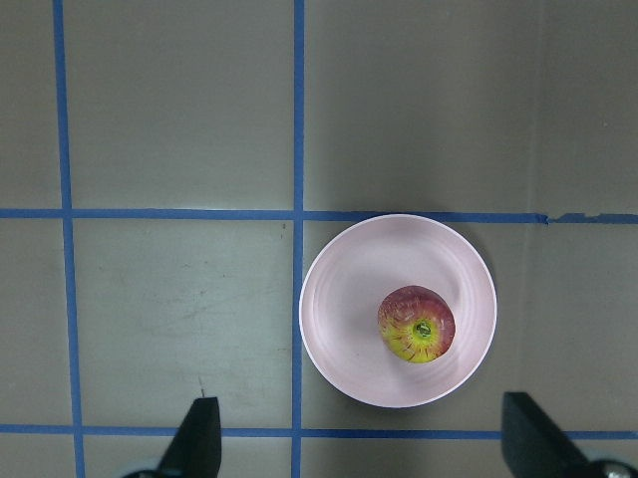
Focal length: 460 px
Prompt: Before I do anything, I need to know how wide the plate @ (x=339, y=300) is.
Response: 199 millimetres.

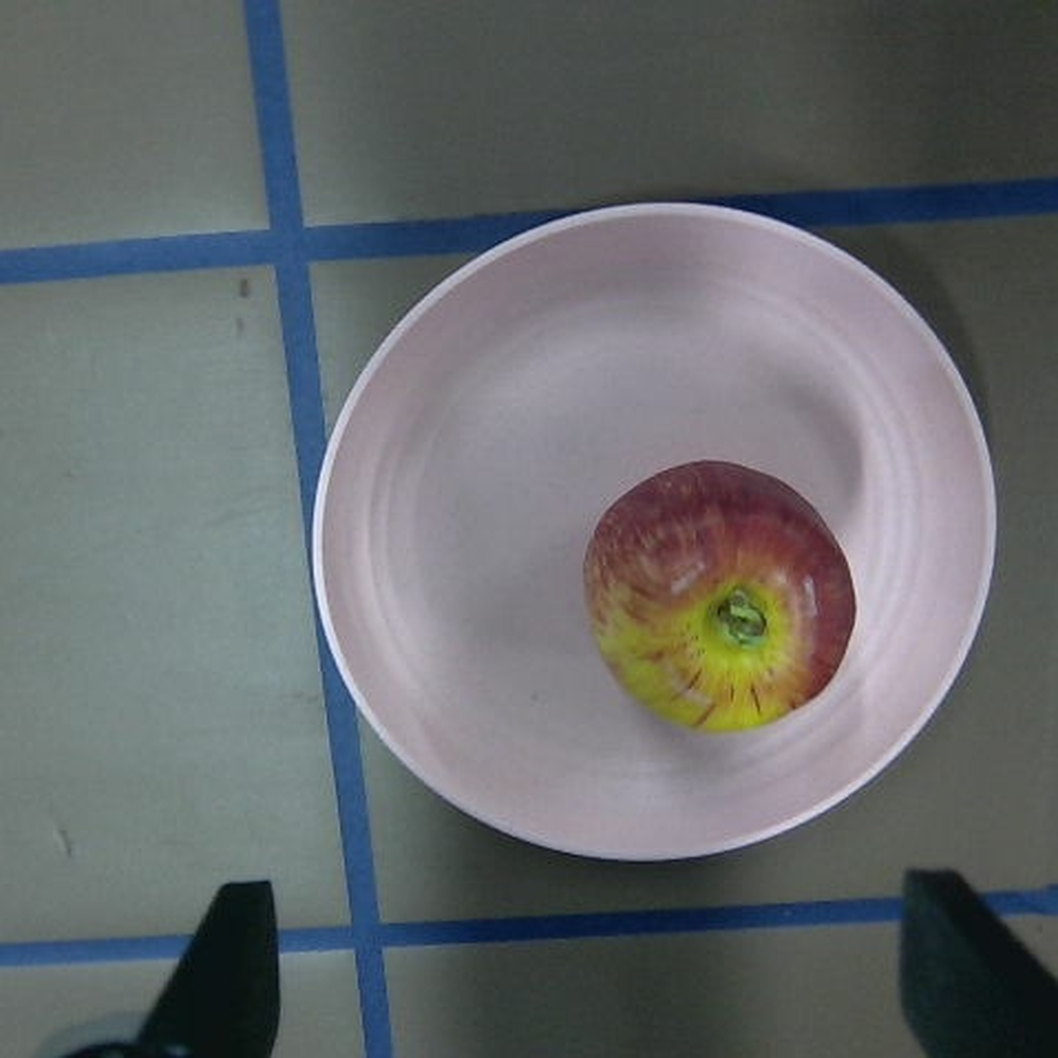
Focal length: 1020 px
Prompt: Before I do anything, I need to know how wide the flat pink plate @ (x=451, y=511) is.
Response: 197 millimetres.

